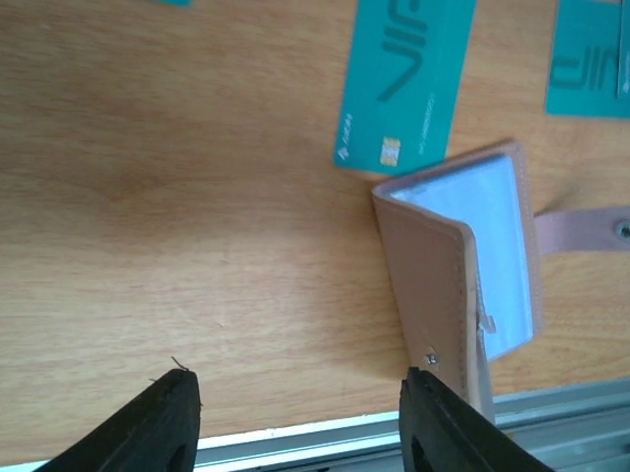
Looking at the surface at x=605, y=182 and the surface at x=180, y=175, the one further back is the surface at x=605, y=182.
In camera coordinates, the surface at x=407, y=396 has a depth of 93 mm.
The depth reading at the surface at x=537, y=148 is 215 mm.
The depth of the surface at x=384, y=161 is 187 mm.
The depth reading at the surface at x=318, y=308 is 190 mm.
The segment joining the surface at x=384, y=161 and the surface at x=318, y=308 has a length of 70 mm.
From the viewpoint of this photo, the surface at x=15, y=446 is 157 mm away.
